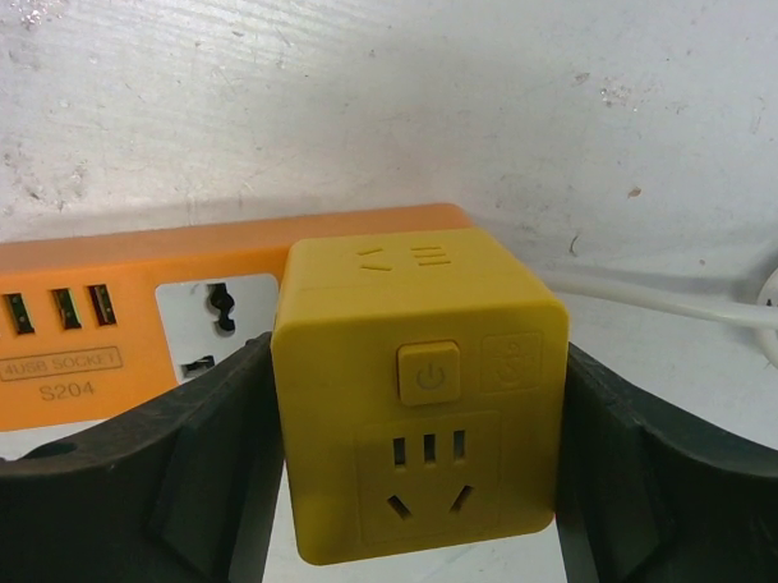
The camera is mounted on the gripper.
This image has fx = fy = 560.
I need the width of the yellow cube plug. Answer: 5.6 cm
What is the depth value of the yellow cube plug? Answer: 10.3 cm
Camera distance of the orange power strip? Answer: 15.7 cm
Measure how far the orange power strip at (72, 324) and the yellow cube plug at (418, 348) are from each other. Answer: 11.3 cm
